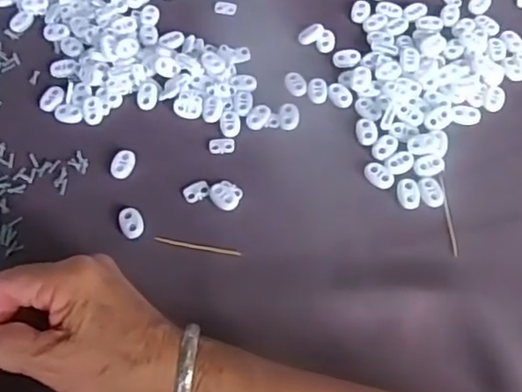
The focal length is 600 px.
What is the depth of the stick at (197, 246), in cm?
41.0
